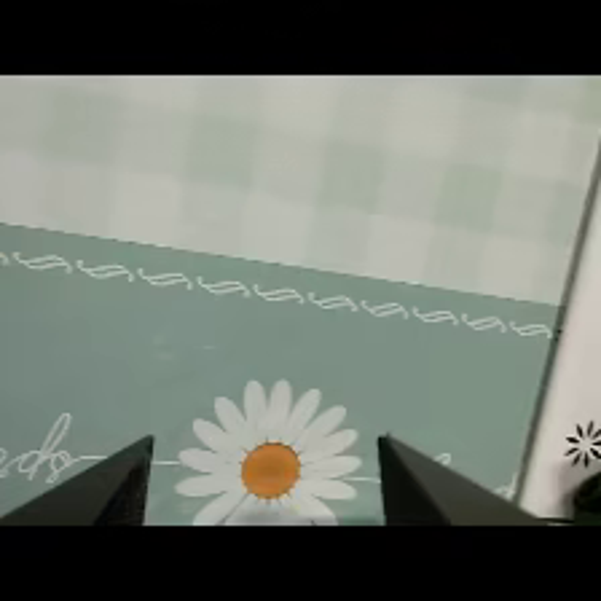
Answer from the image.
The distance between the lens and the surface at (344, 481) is 41.4 centimetres.
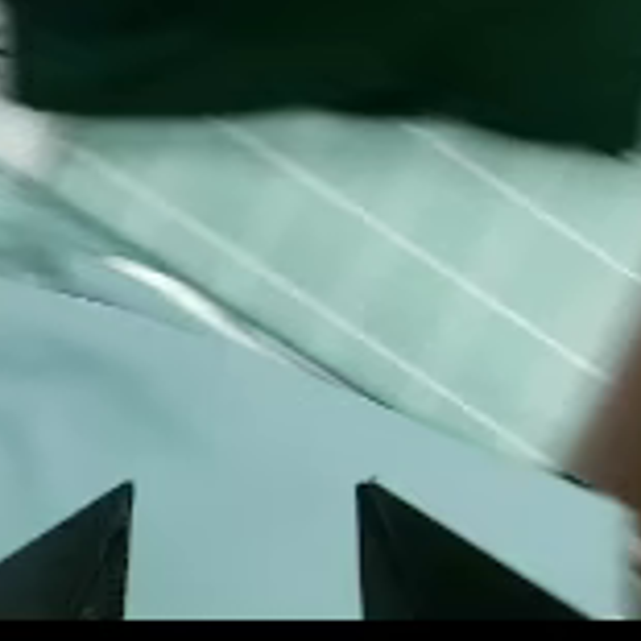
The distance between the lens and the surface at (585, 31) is 48.4 centimetres.
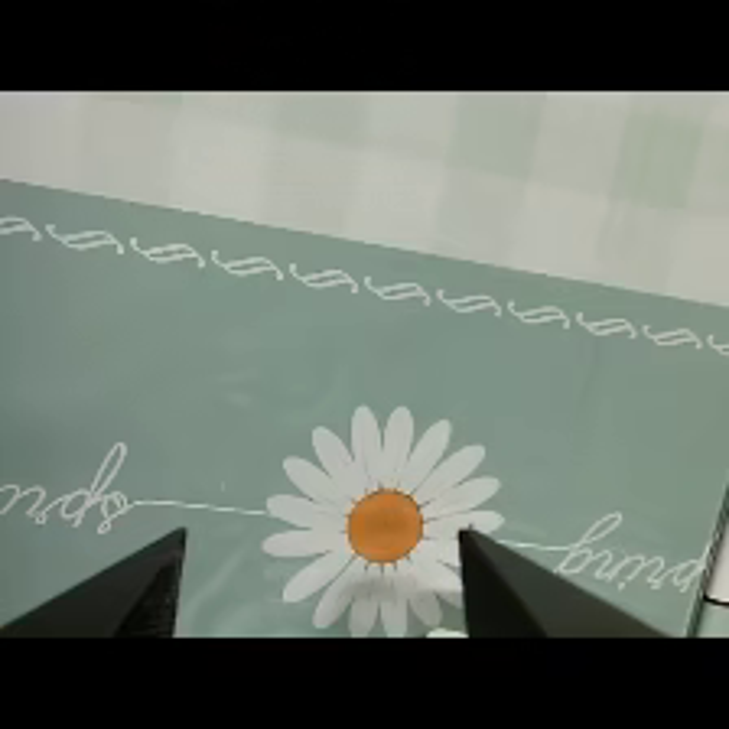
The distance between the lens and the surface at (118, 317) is 33.5 centimetres.
